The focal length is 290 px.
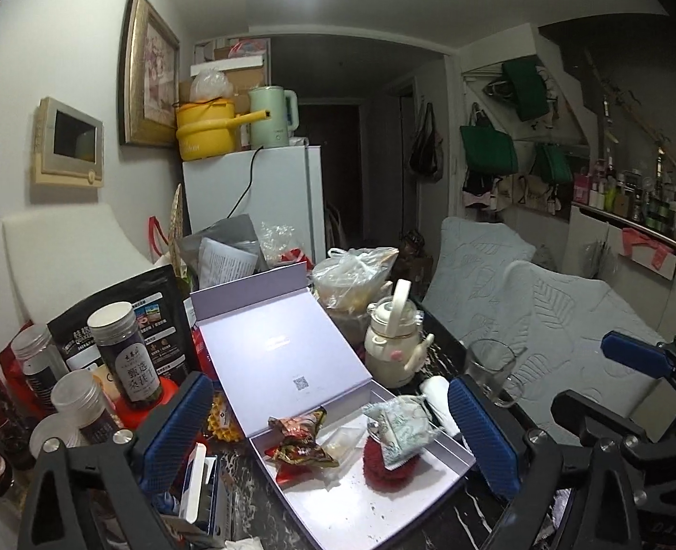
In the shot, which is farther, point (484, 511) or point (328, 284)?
point (328, 284)

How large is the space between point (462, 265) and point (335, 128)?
329.4 centimetres

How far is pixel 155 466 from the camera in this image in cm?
5.7

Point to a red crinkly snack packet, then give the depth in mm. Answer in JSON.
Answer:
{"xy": [303, 444], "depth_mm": 321}

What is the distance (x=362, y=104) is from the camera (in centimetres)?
352.1

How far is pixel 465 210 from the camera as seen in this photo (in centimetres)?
193.2

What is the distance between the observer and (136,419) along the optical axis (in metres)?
0.247

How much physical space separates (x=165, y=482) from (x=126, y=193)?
0.806m

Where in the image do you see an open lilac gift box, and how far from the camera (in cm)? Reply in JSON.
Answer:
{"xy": [353, 516], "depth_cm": 27.7}

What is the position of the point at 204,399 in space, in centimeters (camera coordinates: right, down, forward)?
(-5.1, 4.8, 9.6)

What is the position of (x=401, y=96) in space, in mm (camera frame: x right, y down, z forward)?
(718, -1980, 2740)

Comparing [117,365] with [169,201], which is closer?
[117,365]

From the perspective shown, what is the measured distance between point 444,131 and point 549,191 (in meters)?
1.080

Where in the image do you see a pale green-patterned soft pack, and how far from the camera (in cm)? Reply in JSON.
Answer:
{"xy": [400, 432], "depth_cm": 32.0}

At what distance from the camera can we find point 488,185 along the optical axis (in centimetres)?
181.3

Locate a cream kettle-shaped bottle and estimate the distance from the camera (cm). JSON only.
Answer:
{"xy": [396, 344], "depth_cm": 46.3}

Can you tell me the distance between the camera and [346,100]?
3.457 metres

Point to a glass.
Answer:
(491, 366)

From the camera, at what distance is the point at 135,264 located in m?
0.523

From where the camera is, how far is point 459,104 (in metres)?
1.680

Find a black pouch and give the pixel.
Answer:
[139,311]

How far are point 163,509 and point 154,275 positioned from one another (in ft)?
1.028

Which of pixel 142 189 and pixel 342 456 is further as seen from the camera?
pixel 142 189
